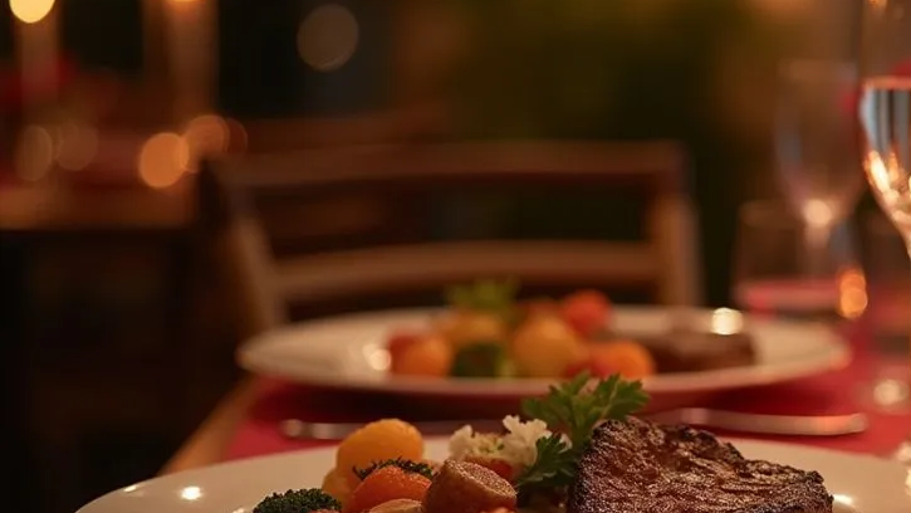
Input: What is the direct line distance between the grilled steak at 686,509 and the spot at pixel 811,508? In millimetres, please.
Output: 39
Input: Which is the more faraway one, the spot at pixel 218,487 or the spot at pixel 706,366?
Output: spot at pixel 706,366
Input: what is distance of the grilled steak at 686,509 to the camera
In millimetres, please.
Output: 886
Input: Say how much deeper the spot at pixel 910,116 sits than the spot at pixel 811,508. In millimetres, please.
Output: 221
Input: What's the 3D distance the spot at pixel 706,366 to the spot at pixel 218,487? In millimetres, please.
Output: 331
